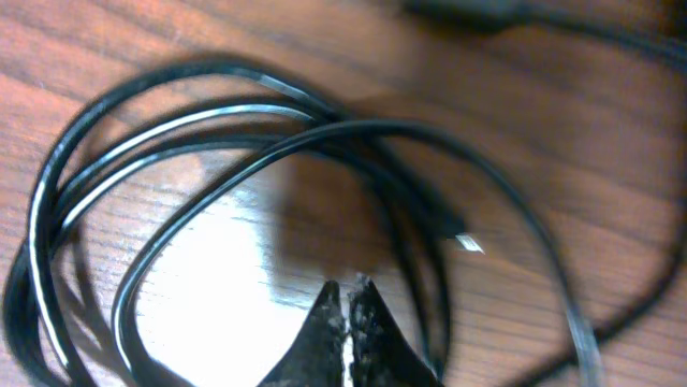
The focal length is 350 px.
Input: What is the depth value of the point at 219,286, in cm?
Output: About 11.3 centimeters.
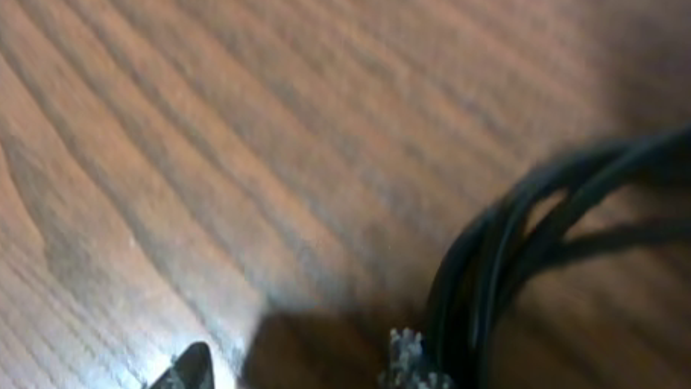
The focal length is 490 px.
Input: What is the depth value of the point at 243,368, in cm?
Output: About 10.5 centimeters.
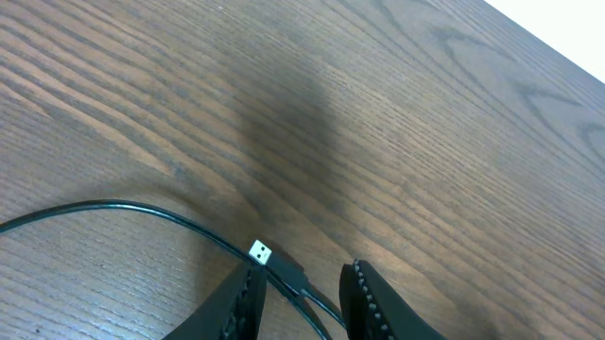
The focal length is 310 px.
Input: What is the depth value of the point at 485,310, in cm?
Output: About 23.4 centimeters.
